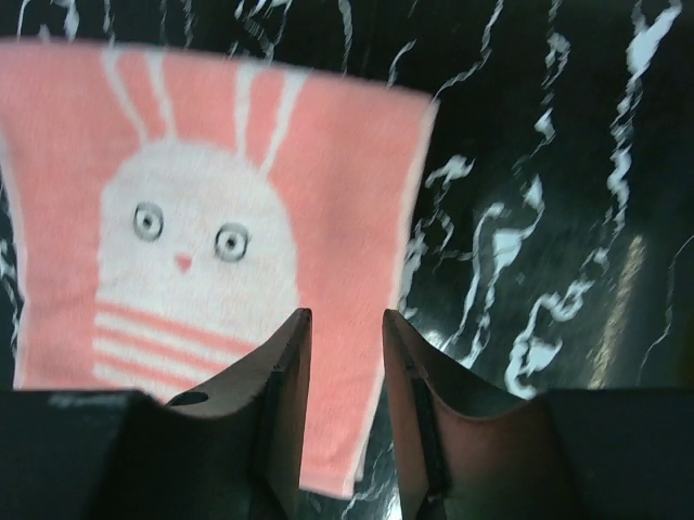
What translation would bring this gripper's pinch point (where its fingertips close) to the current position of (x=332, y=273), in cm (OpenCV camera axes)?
(-0.8, -1.5, 7.9)

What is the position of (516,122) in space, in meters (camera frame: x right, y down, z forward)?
(0.081, -0.069, 0.206)

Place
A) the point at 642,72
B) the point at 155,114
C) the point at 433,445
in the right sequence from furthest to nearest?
the point at 155,114, the point at 642,72, the point at 433,445

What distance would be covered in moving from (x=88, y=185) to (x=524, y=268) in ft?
0.821

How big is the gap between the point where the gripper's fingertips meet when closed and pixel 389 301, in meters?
0.079

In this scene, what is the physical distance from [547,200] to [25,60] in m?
0.287

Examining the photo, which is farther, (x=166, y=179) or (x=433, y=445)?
(x=166, y=179)

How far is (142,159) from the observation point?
238mm

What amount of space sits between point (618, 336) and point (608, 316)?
0.012 metres

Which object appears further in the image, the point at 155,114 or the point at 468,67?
the point at 155,114

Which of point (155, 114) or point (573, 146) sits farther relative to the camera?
point (155, 114)

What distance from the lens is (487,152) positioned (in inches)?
8.31

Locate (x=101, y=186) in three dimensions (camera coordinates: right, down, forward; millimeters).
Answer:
(-146, -46, 246)

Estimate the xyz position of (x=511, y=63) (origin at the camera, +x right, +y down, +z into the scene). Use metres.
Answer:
(0.076, -0.096, 0.201)

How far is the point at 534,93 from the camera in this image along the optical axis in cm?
20.2

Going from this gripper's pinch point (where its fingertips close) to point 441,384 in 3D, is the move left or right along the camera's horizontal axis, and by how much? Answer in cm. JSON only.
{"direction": "right", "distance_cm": 1.9}

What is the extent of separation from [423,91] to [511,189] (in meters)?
0.066

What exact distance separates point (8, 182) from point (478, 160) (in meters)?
0.272

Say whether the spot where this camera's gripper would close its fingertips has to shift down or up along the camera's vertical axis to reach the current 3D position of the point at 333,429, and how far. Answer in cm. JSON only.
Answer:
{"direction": "down", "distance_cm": 7.8}

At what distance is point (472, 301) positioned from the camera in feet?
0.746

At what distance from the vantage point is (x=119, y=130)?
9.26 inches

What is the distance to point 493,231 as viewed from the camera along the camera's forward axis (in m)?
0.218

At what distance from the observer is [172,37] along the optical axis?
0.757 feet

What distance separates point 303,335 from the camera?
121mm

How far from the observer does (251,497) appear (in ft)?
0.220

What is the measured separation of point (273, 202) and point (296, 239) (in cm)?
2.4

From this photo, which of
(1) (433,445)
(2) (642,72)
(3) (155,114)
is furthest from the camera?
(3) (155,114)
